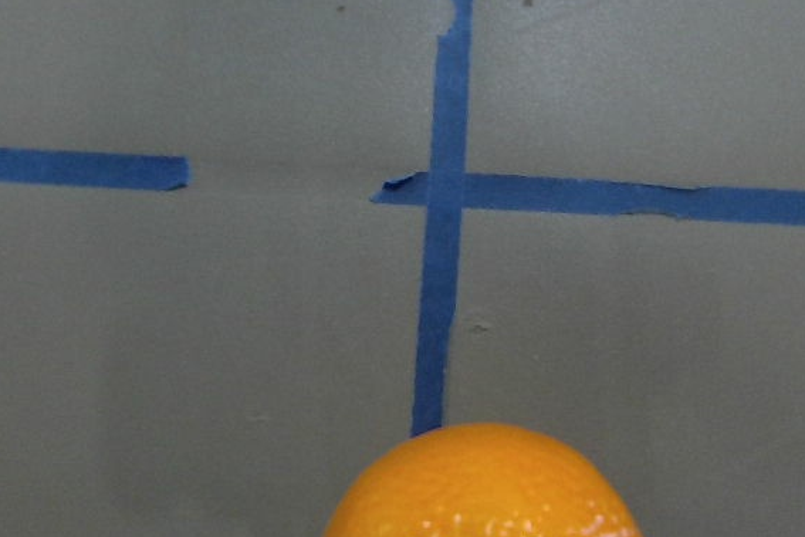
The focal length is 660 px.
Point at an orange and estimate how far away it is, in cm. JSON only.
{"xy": [470, 489], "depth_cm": 12.7}
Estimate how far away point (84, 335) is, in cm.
17.7
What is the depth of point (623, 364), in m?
0.18
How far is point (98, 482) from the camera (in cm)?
17.1
